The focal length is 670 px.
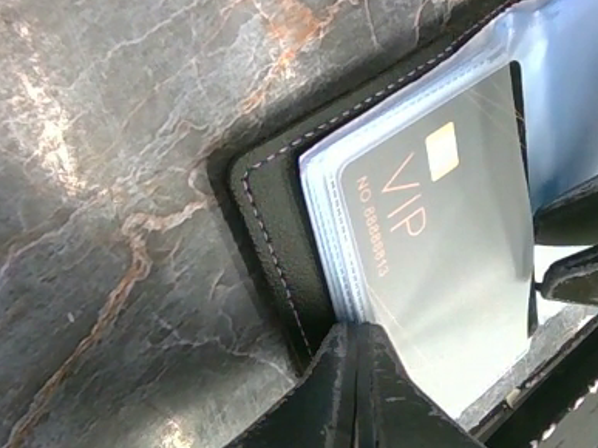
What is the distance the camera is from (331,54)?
0.429 ft

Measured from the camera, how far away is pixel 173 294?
0.123m

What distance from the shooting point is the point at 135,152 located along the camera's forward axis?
0.111 m

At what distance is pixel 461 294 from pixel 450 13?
6.6cm

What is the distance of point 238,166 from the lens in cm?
12.1

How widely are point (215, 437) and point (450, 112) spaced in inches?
3.32

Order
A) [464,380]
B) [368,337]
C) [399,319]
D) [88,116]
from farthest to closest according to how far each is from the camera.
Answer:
[464,380]
[399,319]
[368,337]
[88,116]

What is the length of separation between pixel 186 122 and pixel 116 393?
0.161ft

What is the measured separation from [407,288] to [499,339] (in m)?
0.047

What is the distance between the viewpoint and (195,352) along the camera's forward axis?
12.9 cm

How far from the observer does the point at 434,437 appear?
0.081m

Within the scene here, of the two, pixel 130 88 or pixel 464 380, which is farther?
pixel 464 380

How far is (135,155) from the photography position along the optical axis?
111mm

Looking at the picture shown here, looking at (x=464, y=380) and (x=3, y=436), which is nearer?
(x=3, y=436)

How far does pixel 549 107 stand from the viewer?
16.7 centimetres

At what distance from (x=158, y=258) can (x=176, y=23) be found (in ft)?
0.129

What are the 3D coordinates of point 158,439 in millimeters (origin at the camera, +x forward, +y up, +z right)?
(129, -41, -27)

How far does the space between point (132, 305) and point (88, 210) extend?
19 millimetres

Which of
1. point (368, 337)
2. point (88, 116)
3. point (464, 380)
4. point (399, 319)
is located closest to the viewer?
point (88, 116)

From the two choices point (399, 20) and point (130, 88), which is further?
point (399, 20)

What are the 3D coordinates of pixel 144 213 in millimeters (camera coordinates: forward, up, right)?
(115, 2, -25)

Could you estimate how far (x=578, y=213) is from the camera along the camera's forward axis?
0.555 feet

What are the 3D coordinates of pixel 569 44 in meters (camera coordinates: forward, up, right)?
(0.165, 0.046, 0.068)
